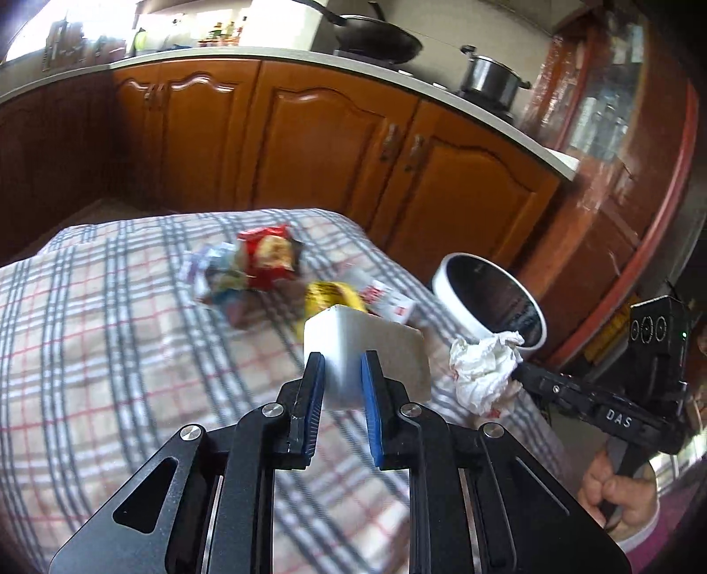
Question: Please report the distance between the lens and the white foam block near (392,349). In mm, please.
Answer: 141 mm

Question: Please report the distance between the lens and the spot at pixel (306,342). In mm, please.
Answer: 133 mm

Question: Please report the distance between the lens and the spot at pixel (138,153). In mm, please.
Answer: 794 mm

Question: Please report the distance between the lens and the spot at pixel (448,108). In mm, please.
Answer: 531 mm

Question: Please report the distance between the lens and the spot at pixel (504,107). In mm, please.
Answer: 630 mm

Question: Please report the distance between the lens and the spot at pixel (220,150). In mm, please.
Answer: 741 mm

